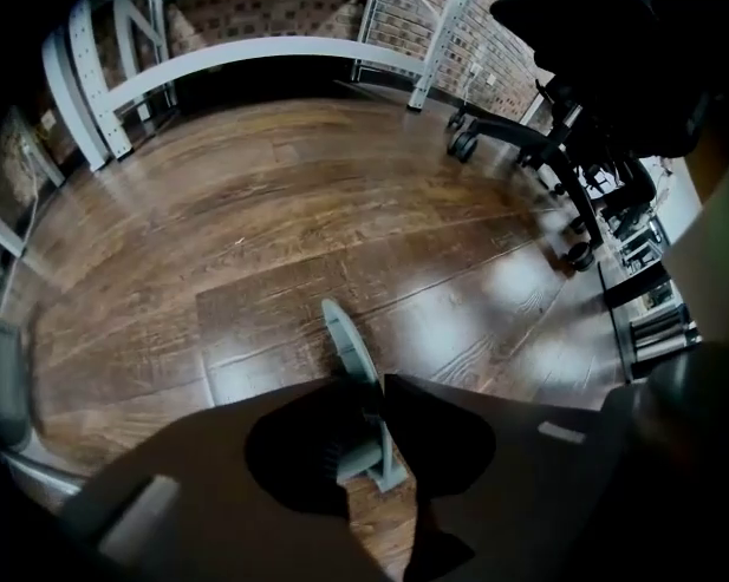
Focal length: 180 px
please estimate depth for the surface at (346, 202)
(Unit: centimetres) 17.5 cm.
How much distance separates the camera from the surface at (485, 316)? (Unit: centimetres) 15.6 cm.
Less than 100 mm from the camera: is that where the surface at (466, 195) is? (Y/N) N.
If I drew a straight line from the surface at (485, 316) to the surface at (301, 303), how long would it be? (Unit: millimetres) 169 mm.
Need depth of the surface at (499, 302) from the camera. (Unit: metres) 0.167 m.
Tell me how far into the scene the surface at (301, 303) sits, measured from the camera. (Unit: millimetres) 126 mm.
